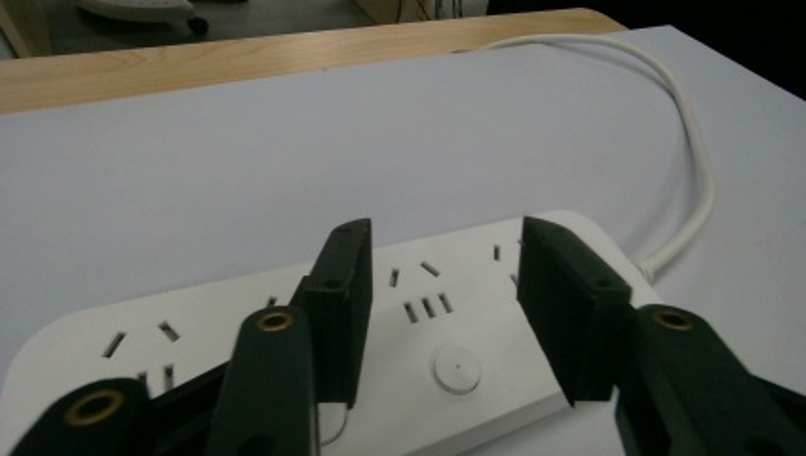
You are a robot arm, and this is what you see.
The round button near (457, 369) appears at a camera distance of 0.12 m.
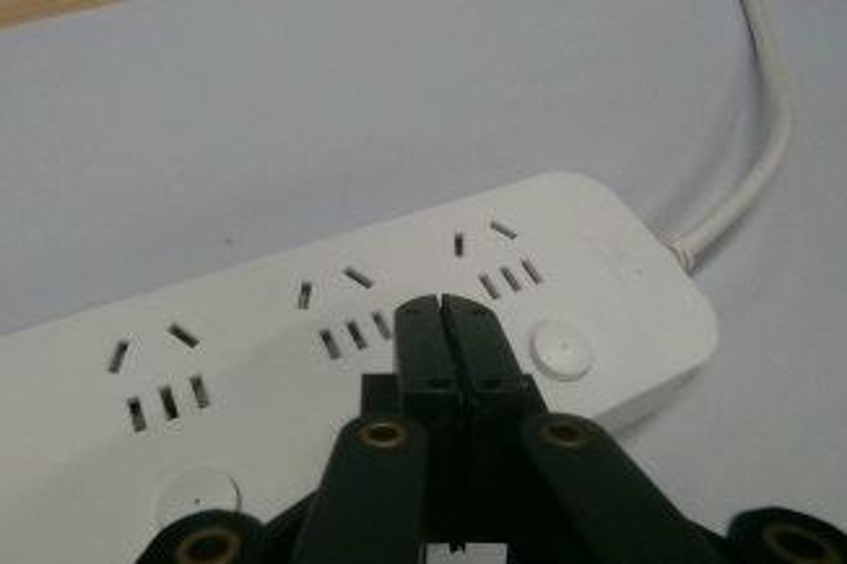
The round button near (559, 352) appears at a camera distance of 0.13 m.
